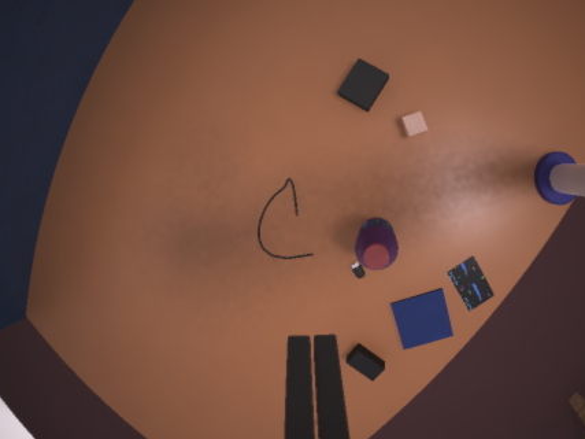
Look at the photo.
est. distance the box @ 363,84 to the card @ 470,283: 36.8 centimetres.
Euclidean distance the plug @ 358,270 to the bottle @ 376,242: 14.7 centimetres.
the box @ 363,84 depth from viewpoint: 47.9 centimetres.
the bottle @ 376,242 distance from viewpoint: 40.1 centimetres.
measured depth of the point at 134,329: 69.2 centimetres.
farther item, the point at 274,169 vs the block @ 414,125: The point at 274,169.
